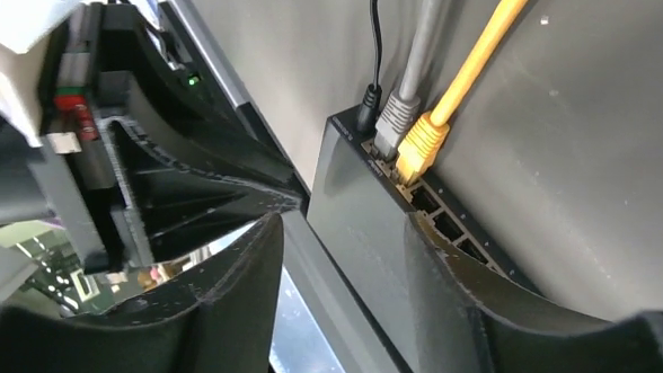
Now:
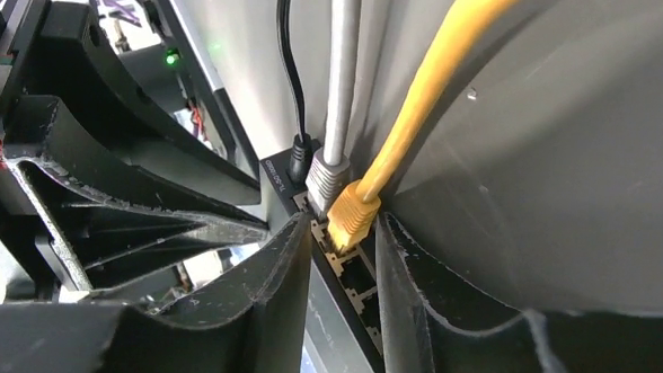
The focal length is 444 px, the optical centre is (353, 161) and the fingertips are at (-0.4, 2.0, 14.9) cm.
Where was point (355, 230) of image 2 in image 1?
[429, 153]
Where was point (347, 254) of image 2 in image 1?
[413, 185]
